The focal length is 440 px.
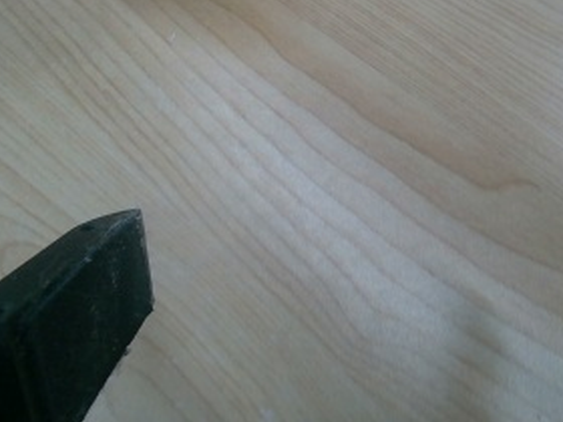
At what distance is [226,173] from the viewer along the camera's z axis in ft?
0.480

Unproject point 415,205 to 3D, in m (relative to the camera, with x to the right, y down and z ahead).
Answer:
(0.043, -0.002, 0.135)

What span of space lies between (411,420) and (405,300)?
0.103 feet

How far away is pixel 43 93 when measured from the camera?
0.167 m

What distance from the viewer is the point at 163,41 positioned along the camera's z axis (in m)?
0.172

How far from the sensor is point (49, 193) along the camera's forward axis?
150 mm

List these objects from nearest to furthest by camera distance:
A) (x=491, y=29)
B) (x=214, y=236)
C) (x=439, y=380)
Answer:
(x=439, y=380), (x=214, y=236), (x=491, y=29)

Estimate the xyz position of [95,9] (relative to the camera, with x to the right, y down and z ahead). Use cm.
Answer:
(-7.4, -8.2, 18.2)

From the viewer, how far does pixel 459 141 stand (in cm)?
14.2

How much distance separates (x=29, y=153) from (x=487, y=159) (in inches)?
6.08

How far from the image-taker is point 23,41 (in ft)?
0.585

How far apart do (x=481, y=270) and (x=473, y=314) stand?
14 mm

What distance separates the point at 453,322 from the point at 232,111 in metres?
0.100

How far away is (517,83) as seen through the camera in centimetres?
14.9

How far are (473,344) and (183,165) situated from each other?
105 mm

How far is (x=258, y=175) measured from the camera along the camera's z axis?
14.5 cm

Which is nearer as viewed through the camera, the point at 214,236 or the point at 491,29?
the point at 214,236

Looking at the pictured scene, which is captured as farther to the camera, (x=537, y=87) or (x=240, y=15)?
(x=240, y=15)

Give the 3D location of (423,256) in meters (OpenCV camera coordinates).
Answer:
(0.043, 0.014, 0.128)

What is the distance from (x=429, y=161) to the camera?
5.53 inches

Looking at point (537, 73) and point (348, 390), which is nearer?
point (348, 390)

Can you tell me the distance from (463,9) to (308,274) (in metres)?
0.124

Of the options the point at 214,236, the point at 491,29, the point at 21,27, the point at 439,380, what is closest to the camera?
the point at 439,380
